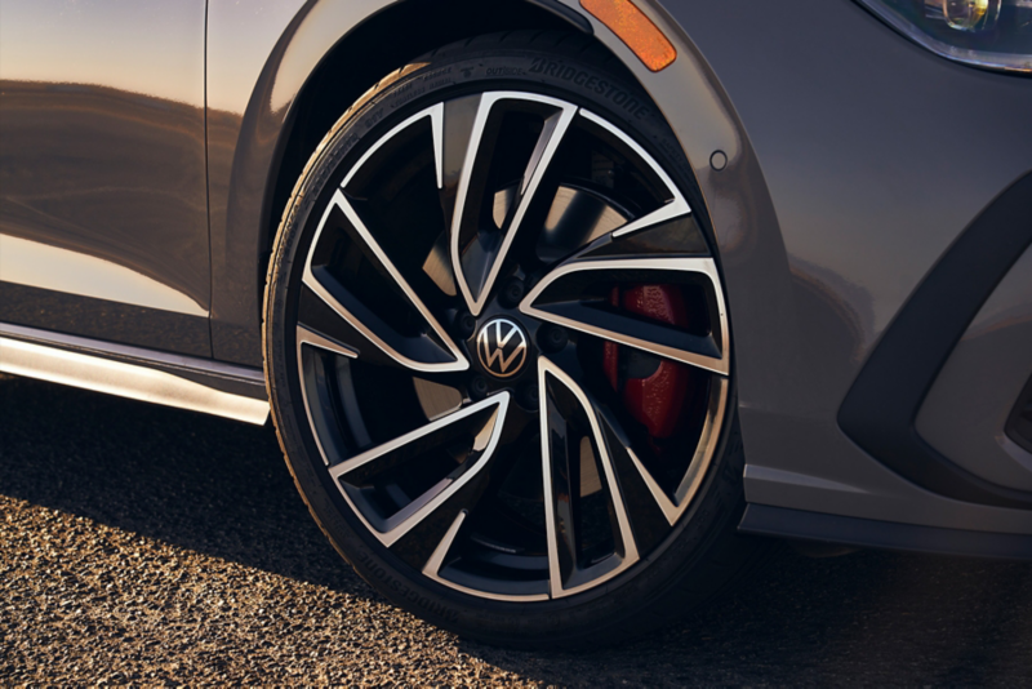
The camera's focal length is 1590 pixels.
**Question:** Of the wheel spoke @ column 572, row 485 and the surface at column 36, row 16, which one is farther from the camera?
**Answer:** the surface at column 36, row 16

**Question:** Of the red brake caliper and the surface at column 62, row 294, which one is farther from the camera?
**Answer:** the surface at column 62, row 294

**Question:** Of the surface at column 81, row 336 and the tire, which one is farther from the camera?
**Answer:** the surface at column 81, row 336

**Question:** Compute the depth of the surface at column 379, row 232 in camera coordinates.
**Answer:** 1.8 metres

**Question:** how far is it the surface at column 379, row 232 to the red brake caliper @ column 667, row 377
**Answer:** 0.4 metres

